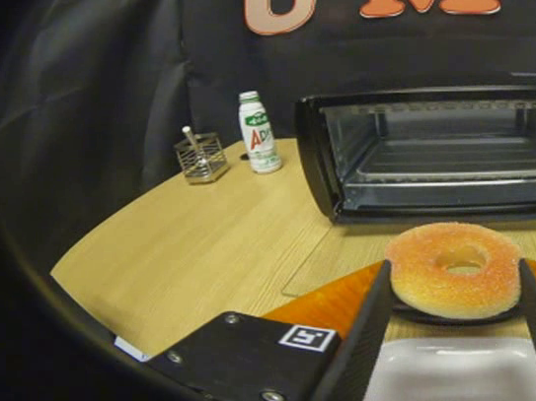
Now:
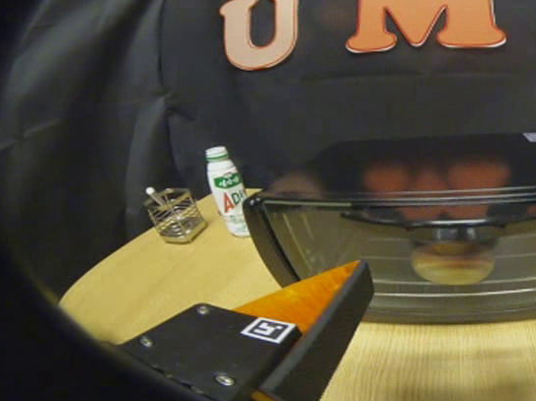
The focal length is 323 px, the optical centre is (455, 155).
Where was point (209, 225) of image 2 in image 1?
[232, 167]
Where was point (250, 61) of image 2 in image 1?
[270, 27]
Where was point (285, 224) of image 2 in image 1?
[326, 122]
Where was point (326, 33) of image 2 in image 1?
[341, 1]
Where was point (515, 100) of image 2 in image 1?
[509, 60]
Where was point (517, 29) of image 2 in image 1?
out of view
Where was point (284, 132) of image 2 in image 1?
[300, 91]
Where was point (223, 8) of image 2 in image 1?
out of view
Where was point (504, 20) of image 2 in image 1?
out of view
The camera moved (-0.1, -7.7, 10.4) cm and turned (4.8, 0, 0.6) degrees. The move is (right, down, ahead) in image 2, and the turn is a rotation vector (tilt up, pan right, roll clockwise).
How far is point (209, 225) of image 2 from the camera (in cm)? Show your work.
Same point in image 1: (232, 167)
Lens distortion: too large to triangulate
Depth by eye: about 51.6 cm
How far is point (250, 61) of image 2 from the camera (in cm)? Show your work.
Same point in image 1: (270, 27)
Lens distortion: too large to triangulate
Depth by eye: about 79.4 cm
